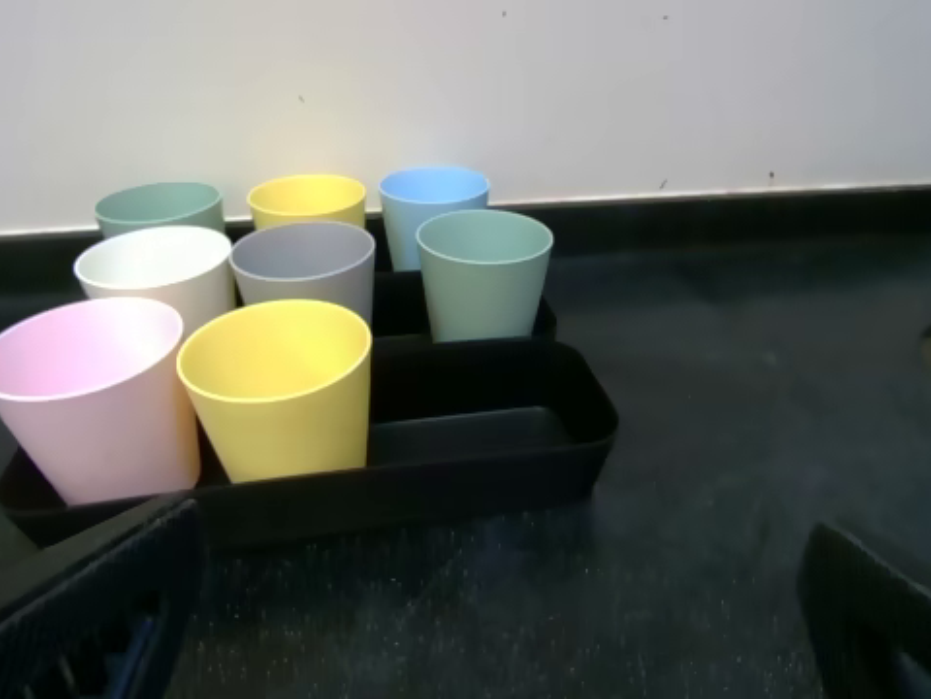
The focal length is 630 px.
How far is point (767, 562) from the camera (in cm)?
27.3
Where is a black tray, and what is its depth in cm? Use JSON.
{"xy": [493, 416], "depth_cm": 35.4}
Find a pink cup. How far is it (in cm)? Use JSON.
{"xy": [76, 371], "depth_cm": 27.6}
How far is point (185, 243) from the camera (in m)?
0.359
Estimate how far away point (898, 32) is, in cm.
48.9
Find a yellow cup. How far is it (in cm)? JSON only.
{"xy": [274, 366], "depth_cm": 29.5}
